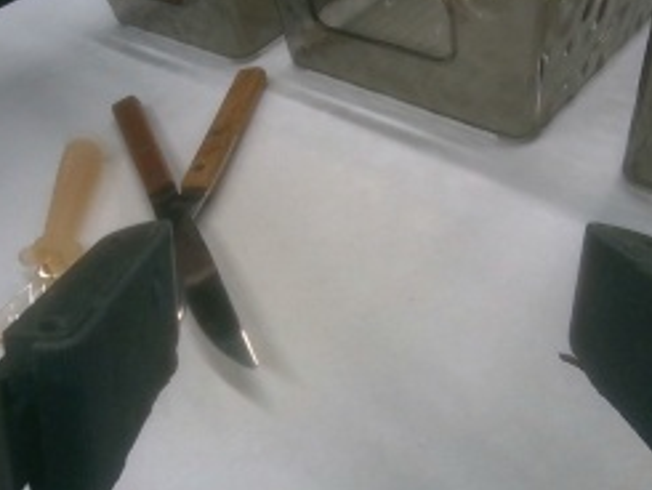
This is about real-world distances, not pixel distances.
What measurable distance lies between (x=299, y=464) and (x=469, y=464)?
0.049 m

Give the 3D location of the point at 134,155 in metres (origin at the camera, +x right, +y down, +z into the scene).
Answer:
(-0.093, -0.043, 0.278)

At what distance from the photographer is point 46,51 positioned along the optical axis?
15.83 inches

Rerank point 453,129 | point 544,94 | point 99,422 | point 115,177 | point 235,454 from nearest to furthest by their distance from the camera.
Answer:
1. point 99,422
2. point 235,454
3. point 544,94
4. point 453,129
5. point 115,177

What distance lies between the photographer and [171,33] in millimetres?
367

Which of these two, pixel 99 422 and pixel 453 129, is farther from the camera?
pixel 453 129

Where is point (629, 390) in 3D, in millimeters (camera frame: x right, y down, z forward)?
(44, 21, 85)

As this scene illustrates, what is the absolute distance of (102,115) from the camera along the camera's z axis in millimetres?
329

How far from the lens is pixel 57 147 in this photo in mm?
315

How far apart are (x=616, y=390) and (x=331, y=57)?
23.8cm

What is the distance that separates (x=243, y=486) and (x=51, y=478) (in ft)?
0.374

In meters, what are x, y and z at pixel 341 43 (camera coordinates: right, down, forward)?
(0.008, -0.099, 0.280)

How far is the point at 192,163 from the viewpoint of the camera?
0.260 m

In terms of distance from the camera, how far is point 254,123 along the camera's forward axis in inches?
11.54

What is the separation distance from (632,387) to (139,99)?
0.310 m

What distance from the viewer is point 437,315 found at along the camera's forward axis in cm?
19.7

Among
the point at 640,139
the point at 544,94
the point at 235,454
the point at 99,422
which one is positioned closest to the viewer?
the point at 99,422

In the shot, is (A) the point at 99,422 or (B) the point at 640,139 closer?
(A) the point at 99,422

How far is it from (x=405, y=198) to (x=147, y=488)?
0.140 m

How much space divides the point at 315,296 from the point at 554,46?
0.433 ft

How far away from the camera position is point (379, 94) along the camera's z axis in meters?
0.288

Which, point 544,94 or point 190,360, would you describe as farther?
point 544,94

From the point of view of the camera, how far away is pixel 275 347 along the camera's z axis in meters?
0.202
